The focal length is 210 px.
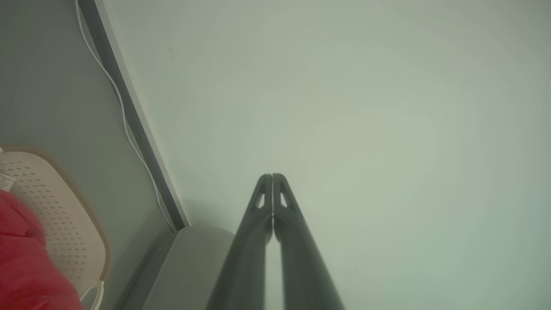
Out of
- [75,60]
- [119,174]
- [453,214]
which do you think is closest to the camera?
[75,60]

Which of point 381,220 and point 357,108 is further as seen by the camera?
point 381,220

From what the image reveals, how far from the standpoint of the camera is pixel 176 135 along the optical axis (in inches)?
27.70

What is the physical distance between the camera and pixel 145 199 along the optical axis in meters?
0.744

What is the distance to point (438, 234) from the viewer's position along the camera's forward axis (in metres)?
0.842

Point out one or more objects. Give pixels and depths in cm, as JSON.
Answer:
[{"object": "basket", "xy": [64, 202], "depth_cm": 35.1}]

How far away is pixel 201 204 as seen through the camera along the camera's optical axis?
0.863 meters

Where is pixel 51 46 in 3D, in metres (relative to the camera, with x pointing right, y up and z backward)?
(-0.506, 0.265, -0.437)

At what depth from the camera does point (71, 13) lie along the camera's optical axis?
479mm

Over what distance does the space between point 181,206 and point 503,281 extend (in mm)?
1598

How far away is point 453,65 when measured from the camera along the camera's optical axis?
54.2 cm

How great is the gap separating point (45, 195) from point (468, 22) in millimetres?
979

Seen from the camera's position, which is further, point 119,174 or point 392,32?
point 119,174

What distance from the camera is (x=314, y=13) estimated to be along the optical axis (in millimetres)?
504

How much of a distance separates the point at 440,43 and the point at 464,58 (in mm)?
86

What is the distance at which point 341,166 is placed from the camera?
72.4 centimetres

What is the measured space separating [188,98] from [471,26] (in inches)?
30.75

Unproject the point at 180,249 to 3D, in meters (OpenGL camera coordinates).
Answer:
(-0.316, -0.284, -0.685)
